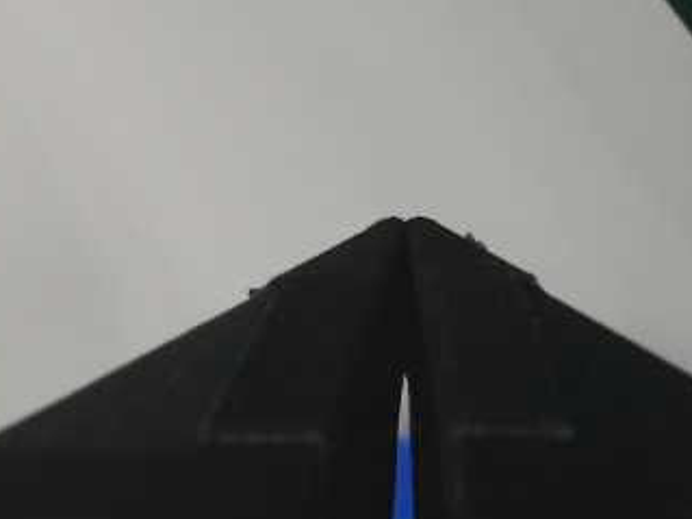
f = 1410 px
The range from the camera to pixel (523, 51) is 32.0 centimetres.
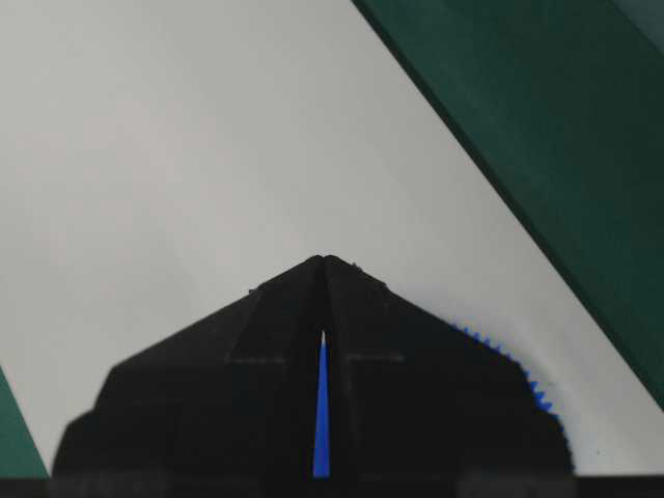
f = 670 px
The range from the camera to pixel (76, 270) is 30.8 centimetres.
